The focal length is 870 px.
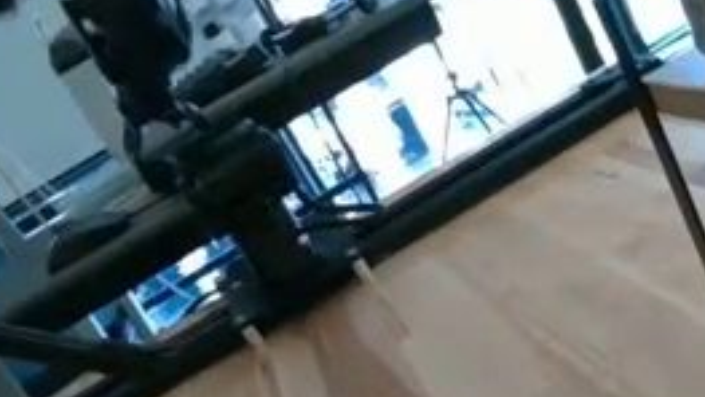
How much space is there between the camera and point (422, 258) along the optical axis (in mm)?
707

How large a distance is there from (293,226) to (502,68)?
285.5cm

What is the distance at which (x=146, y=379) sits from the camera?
0.76m

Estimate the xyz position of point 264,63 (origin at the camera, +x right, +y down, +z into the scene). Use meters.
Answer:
(-0.107, -0.167, 1.153)

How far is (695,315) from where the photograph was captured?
0.42 m

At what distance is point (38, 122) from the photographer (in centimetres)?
340.7

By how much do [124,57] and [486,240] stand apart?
304mm

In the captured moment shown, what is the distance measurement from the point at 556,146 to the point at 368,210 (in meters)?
0.18

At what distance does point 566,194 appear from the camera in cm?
66.8

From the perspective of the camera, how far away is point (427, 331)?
1.896 feet

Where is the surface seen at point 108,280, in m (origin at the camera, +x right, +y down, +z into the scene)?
(-0.307, 0.108, 1.144)

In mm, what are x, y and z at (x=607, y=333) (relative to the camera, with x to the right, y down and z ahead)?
(138, 72, 452)

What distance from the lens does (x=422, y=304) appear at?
2.049 ft

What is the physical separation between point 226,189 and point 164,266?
0.47m

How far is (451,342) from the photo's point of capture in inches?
21.46

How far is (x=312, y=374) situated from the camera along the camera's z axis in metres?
0.61
